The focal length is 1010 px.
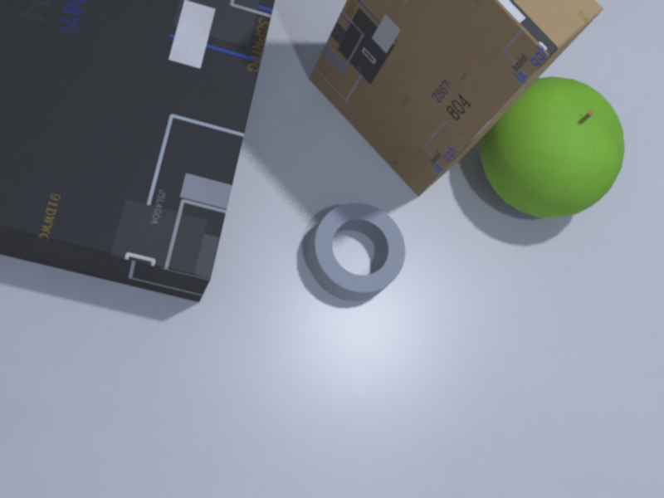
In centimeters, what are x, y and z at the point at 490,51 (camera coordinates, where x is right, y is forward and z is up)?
(7.1, 45.7, 8.9)

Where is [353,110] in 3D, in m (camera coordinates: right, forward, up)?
(0.012, 0.582, 0.079)

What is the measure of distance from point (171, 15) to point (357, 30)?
9.9cm

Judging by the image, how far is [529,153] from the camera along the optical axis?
0.55 meters

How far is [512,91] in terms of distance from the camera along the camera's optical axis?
0.46 metres

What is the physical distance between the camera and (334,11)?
615mm

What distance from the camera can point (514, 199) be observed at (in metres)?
0.57

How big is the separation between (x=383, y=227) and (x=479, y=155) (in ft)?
0.30

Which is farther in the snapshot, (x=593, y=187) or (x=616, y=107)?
(x=616, y=107)

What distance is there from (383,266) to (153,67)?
0.16 m

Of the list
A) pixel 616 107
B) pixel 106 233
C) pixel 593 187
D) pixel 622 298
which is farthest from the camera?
pixel 616 107

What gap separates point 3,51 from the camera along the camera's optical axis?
50.7 cm

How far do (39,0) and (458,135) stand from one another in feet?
0.74

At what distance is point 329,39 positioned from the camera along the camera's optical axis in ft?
1.81

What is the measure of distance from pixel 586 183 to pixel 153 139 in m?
0.23

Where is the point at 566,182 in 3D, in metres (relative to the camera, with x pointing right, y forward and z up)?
(0.127, 0.546, 0.036)

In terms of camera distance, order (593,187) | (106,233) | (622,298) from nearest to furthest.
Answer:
(106,233) < (593,187) < (622,298)

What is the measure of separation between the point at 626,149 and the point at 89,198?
0.34 m

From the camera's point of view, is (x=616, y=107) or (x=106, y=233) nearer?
(x=106, y=233)

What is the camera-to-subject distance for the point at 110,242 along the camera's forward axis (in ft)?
1.61

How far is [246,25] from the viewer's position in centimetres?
54.5

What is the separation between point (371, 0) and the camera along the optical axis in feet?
1.64

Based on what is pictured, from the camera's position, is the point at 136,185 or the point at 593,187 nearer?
the point at 136,185
